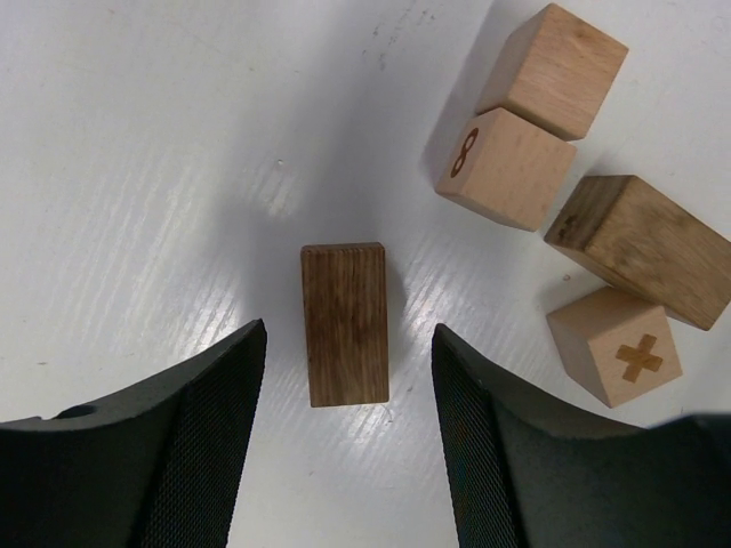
Which 3D move takes the dark brown block at (345, 325) to the longer block at (641, 244), stated as camera left/right, up/down and forward/back distances? Use millimetres.
99 to the right, then 28 up, then 13 back

To reach the cross-marked cube at (618, 348), which way would the dark brown block at (345, 325) need to slide across the image, right or left?
right

is the dark brown block at (345, 325) more than 19 millimetres across
Reply YES or NO.
YES.

To put the cross-marked cube at (618, 348) at the longer block at (641, 244), which way in the frame must it move? Answer with up or down.
up

